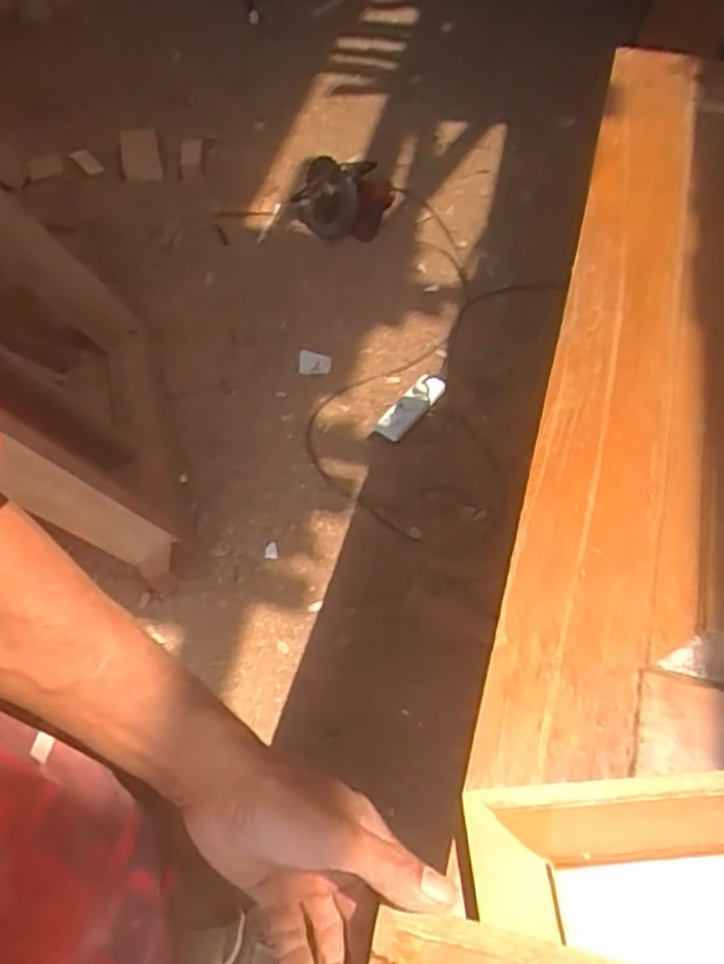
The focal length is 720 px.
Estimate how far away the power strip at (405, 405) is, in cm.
153.3
